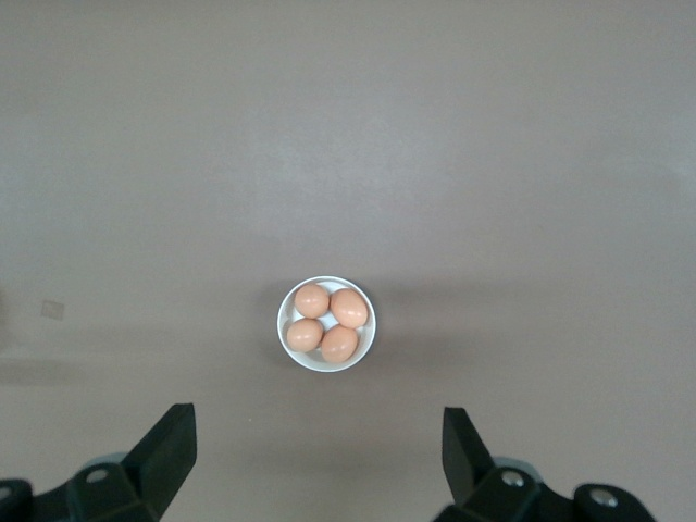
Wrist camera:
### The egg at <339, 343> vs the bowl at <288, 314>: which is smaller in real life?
egg

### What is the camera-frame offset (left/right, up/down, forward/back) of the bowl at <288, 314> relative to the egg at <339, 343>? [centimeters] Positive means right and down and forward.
(-6.5, -3.2, +1.9)

